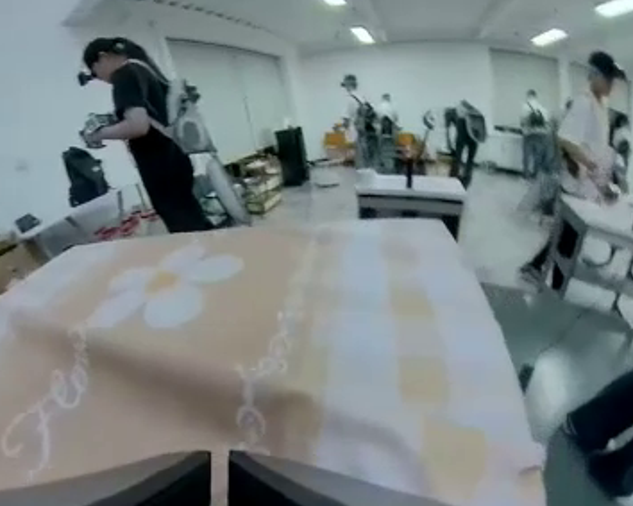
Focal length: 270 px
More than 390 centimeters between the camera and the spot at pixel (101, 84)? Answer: nope
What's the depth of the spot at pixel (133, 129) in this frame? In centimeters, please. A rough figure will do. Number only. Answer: 98
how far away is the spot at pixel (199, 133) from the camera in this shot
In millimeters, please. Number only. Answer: 1190
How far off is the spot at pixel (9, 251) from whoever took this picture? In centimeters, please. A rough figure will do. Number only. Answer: 104
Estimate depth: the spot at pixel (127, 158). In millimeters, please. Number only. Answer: 2237
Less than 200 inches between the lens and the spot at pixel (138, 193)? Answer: yep
